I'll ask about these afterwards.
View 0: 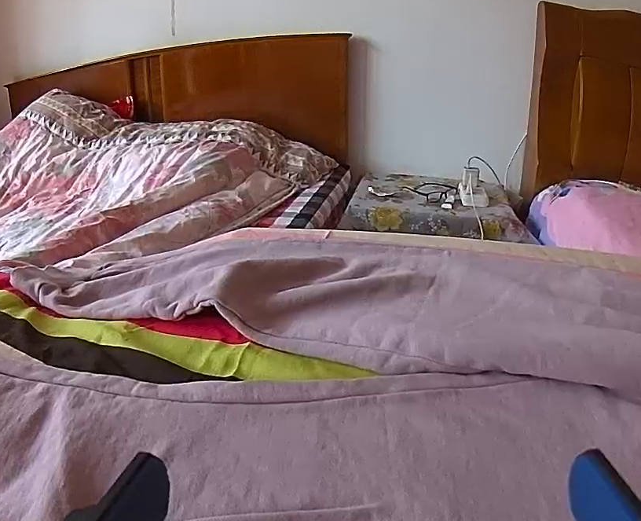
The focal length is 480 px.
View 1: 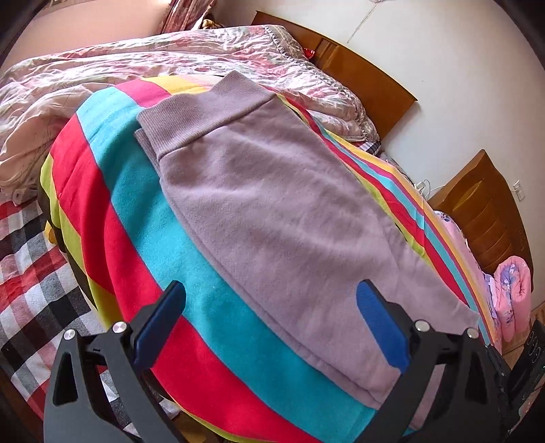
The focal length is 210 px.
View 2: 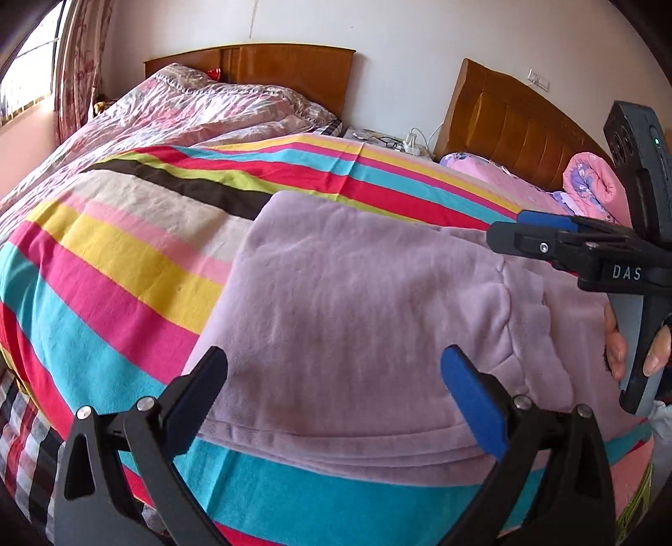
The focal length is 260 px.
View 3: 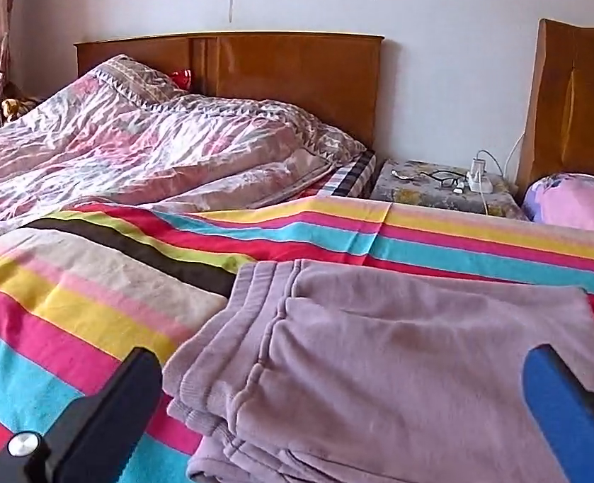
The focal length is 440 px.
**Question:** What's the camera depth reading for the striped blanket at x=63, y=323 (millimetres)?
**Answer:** 361 mm

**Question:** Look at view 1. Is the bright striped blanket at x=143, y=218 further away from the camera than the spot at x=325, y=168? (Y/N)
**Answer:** N

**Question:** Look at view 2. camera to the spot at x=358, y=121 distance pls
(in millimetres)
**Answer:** 1373 mm

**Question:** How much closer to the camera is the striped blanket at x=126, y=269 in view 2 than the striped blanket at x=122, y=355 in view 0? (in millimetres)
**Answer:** 220 mm

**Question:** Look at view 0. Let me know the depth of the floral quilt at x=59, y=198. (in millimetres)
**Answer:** 1347 mm

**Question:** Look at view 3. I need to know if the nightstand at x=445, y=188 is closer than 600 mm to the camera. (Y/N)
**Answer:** N

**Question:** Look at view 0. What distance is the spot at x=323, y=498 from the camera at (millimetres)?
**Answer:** 249 mm

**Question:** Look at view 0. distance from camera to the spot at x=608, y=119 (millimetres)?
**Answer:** 1285 mm

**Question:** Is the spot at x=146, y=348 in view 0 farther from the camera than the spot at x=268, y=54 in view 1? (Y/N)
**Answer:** N

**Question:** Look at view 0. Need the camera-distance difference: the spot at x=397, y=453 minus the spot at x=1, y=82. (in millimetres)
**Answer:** -1508 mm

